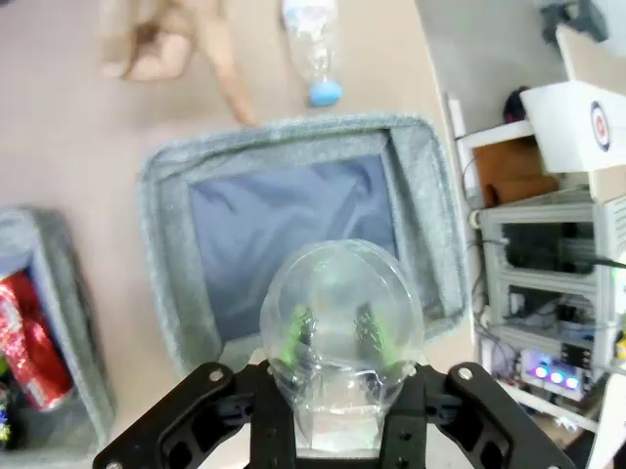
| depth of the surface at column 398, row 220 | 39.3 cm |
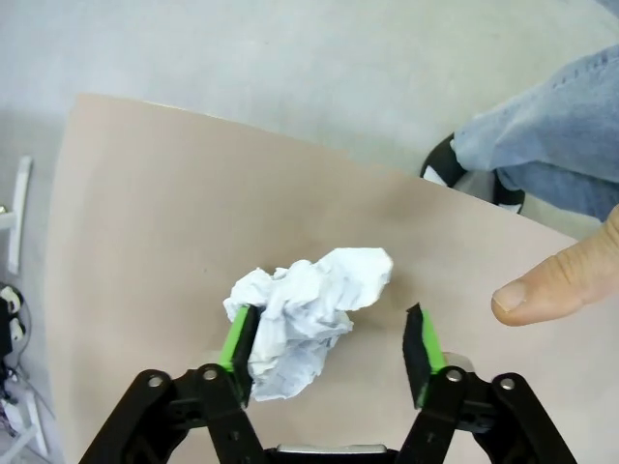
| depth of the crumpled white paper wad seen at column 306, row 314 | 13.2 cm |
